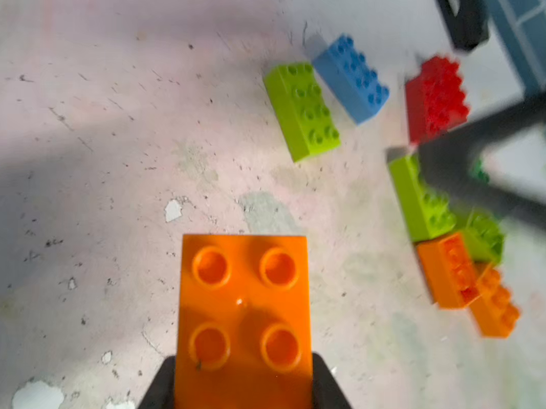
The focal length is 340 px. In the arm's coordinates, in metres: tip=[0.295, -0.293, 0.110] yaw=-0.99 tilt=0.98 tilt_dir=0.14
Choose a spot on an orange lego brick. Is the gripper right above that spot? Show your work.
Orange lego brick: pixel (242, 313)
Going straight down, the gripper lands at: (242, 358)
Offset right in the picture ≈ -0.010 m
Offset up in the picture ≈ 0.011 m
Picture right, in the arm's axes = (cos(yaw), sin(yaw)) = (cos(-0.99), sin(-0.99)) = (0.549, -0.836)
Picture up, in the arm's axes = (-sin(yaw), cos(yaw)) = (0.836, 0.549)
Move = offset right × picture right + offset up × picture up = -0.010 × (0.549, -0.836) + 0.011 × (0.836, 0.549) = (0.004, 0.014) m
Target = tip + move = (0.295, -0.293) + (0.004, 0.014) = (0.299, -0.279) m
Length of the move = √(0.004² + 0.014²) = 0.015 m
Lined up (within 0.02 m)? 0.015 < 0.02, so yes
